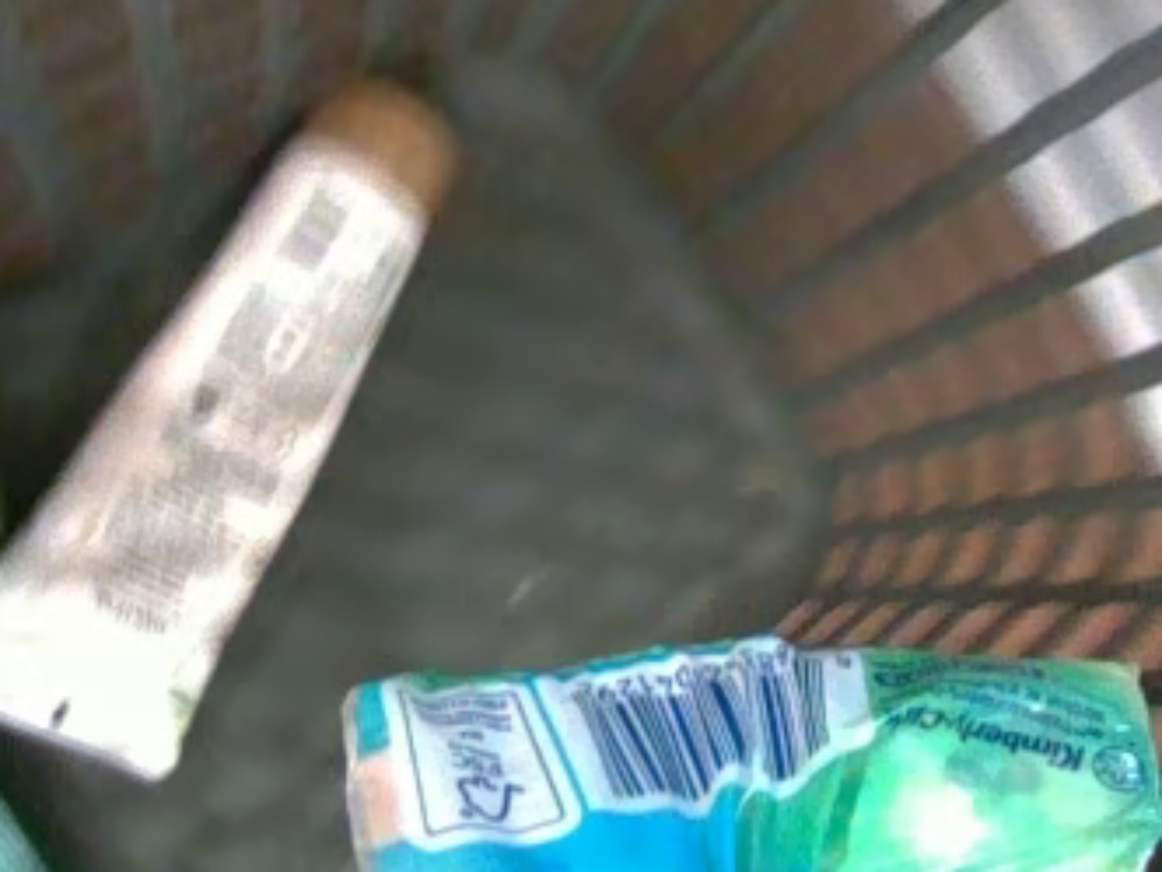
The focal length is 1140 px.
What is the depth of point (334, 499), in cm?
37.3
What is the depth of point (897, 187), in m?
0.330
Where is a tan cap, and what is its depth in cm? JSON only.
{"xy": [372, 117], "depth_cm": 35.2}
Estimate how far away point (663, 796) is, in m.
0.086
